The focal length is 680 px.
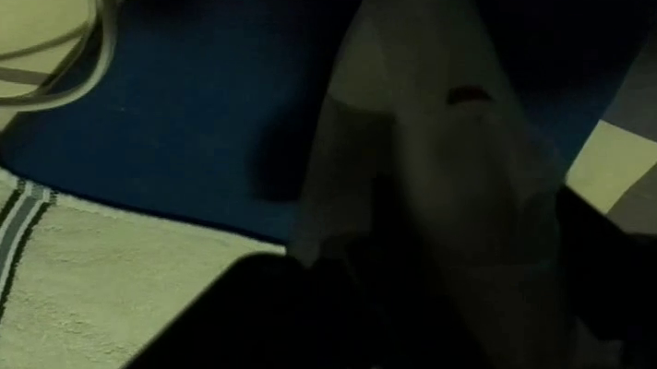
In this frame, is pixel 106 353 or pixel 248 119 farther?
pixel 106 353

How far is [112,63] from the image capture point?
0.288 meters

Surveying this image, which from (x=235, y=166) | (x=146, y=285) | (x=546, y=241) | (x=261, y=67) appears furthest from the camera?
(x=146, y=285)

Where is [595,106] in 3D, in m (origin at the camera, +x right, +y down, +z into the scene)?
(0.128, -0.037, 0.317)

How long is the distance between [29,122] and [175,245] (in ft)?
0.296

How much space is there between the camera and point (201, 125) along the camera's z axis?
30.7 cm

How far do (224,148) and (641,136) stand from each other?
0.687ft

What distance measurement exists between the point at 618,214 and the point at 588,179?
3.7 centimetres

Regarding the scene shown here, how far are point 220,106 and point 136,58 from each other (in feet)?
0.136

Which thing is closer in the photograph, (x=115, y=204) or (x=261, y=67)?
(x=261, y=67)

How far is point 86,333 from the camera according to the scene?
376mm

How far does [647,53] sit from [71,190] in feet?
0.910

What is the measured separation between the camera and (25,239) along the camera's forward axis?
335 millimetres

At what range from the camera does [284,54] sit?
0.288m

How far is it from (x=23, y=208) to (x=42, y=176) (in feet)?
0.067

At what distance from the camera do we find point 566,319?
0.442ft

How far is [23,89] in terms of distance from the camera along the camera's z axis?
0.306 meters

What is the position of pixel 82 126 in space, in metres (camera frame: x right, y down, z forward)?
(-0.110, -0.026, 0.305)

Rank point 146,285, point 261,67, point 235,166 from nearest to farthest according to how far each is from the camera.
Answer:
point 261,67, point 235,166, point 146,285

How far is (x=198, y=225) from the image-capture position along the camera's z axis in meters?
0.339

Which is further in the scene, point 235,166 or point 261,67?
point 235,166

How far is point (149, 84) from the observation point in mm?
294

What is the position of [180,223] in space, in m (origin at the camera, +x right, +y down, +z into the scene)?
(-0.072, 0.019, 0.336)
